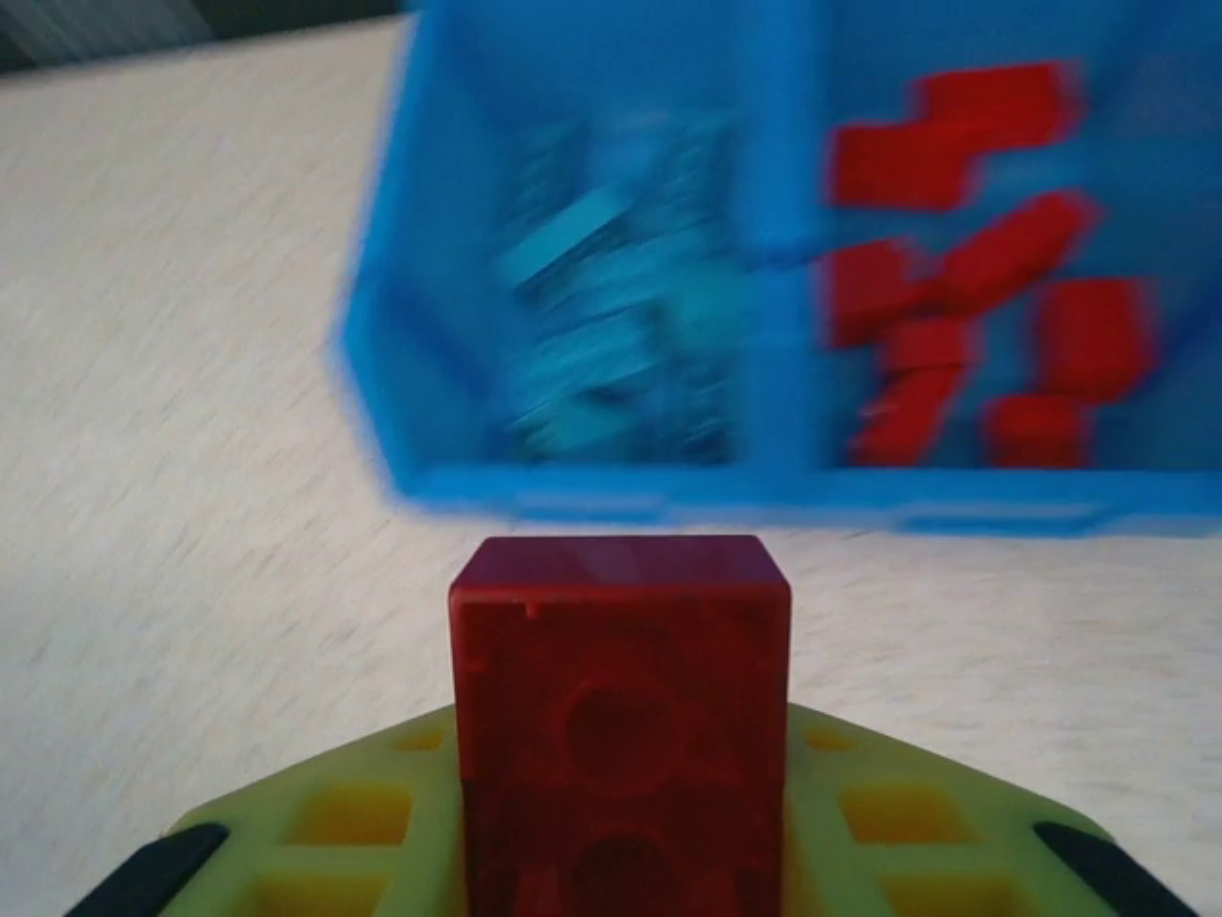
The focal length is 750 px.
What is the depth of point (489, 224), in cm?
36.7
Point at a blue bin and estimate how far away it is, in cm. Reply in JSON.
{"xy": [434, 333], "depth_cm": 31.0}
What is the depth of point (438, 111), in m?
0.32
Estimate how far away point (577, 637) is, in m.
0.07
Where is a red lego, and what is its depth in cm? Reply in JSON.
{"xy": [621, 663], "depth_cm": 6.7}
